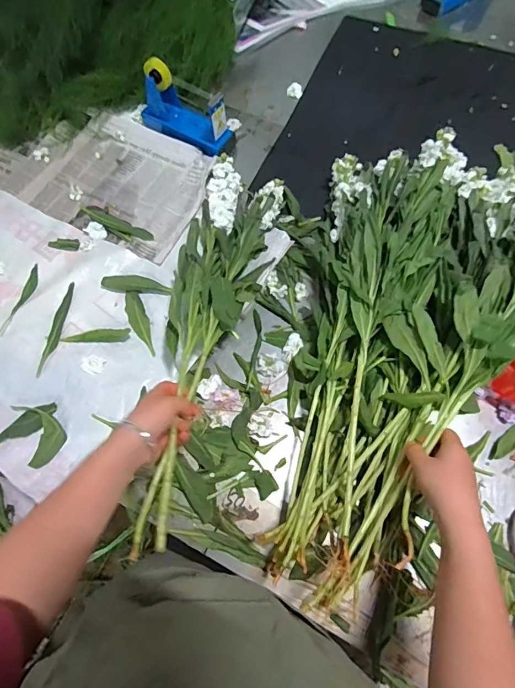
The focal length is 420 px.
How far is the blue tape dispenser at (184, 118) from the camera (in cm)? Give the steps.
Edge pixels: (144, 79), (234, 139)
Physical size: about 21.4 cm
Size in the image = sqrt((234 - 144)^2 + (139 - 79)^2) = 108 px
Distance = focal length * physical size / size in the image = 420 * 21.4 / 108 = 83.2 cm
